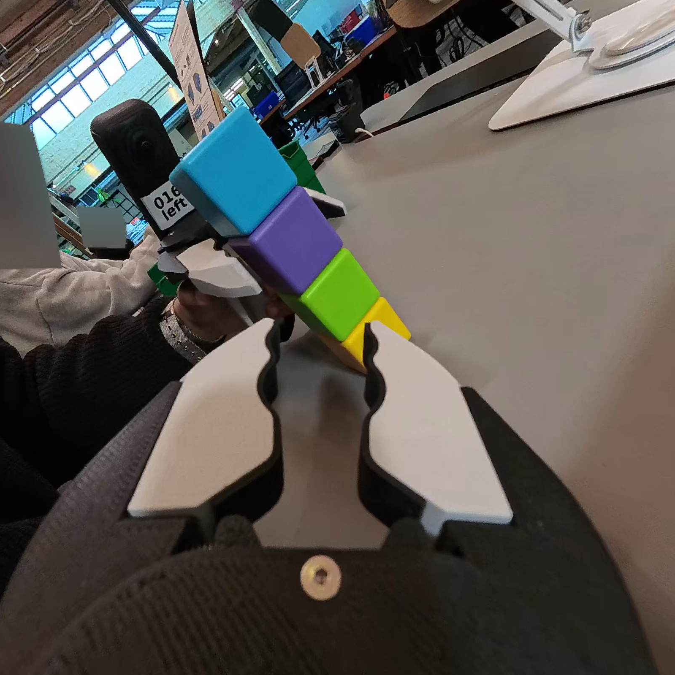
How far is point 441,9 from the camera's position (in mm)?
304

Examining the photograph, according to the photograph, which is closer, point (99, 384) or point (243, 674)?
point (243, 674)

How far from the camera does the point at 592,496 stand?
0.131 m

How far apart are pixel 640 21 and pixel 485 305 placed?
0.319m

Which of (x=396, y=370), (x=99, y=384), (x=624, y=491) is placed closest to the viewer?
(x=396, y=370)

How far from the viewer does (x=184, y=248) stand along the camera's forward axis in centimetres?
24.3

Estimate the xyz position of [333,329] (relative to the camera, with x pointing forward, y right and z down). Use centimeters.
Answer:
(19.9, -0.3, -0.5)

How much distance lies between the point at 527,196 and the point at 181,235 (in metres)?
0.262

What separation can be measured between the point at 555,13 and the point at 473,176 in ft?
0.552

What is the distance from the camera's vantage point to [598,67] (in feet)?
1.013

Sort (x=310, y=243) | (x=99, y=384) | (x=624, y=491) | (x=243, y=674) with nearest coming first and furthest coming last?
(x=243, y=674) < (x=624, y=491) < (x=310, y=243) < (x=99, y=384)

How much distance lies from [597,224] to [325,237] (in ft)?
0.540

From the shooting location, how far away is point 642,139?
0.235 metres

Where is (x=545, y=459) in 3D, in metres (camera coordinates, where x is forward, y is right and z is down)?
(0.148, 0.087, 0.052)

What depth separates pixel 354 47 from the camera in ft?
7.102

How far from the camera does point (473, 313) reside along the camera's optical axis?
22.4 cm

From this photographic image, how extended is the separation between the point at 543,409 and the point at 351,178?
20.01 inches

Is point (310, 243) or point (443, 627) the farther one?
point (310, 243)

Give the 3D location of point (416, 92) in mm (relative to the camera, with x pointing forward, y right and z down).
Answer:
(662, 146, -466)

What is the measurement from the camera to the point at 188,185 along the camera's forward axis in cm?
15.7

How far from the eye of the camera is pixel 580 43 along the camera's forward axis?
353mm

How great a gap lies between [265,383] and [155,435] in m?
0.030
